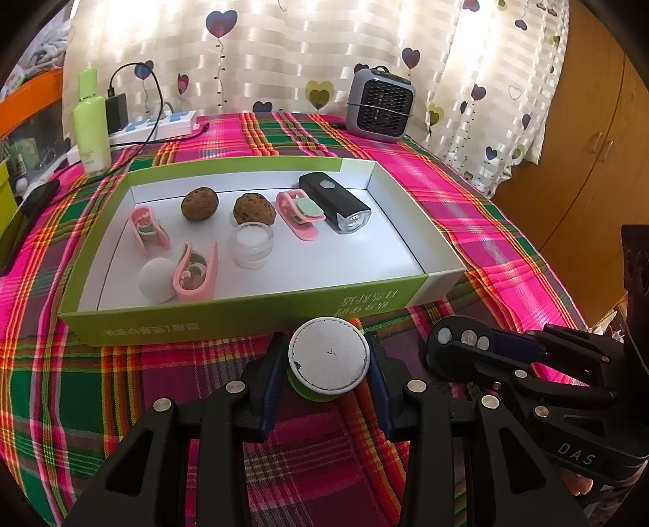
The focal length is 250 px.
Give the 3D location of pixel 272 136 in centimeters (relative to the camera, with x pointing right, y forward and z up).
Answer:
(-7.9, 33.0, 21.1)

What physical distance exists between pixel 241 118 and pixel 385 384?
485 millimetres

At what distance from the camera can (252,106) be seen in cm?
41.9

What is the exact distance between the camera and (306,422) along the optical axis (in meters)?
0.104

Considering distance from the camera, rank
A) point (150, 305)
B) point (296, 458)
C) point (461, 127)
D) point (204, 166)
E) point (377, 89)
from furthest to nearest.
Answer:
point (461, 127) → point (377, 89) → point (204, 166) → point (150, 305) → point (296, 458)

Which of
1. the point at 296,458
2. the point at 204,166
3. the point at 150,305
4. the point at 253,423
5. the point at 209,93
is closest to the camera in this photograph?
the point at 253,423

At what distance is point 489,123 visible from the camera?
60.7cm

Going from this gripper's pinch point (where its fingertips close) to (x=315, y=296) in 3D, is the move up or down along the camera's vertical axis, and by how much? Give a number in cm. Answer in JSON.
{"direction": "up", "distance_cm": 2.5}

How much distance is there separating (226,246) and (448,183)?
0.334 meters

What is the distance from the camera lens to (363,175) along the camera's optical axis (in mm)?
234

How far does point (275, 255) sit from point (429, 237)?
0.113 metres

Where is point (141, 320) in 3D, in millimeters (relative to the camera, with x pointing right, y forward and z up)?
(-83, 90, -20)

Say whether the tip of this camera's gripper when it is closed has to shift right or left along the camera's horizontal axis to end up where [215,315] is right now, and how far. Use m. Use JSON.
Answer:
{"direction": "left", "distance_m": 0.048}

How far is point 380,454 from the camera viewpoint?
0.320 feet

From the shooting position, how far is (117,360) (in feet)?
0.318

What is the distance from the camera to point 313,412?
0.355 feet

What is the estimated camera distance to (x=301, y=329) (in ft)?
0.338

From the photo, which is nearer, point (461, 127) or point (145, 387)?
point (145, 387)

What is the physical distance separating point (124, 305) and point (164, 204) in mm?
105

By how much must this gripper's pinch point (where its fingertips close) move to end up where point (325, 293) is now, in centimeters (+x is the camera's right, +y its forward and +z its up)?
(0.1, -1.6, 2.7)

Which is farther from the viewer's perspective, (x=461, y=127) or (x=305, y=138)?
(x=461, y=127)

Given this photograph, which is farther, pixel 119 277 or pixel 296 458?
pixel 119 277

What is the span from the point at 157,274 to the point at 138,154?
275 millimetres

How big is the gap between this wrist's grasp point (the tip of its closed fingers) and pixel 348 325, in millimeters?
29

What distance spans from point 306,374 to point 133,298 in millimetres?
119

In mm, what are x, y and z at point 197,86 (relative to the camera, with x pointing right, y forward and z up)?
(-256, 348, 382)

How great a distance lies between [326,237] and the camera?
0.190m
